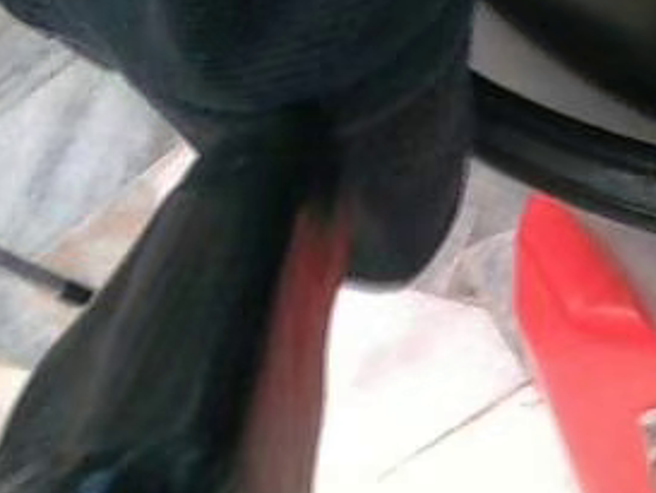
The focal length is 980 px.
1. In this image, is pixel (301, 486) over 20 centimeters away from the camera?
no
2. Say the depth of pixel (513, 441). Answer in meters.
0.81 meters
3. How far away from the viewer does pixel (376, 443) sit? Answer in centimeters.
87 centimeters
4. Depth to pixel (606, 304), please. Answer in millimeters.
392 millimeters
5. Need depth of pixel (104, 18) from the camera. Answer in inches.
4 inches
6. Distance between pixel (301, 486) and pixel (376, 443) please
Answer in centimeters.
81 centimeters
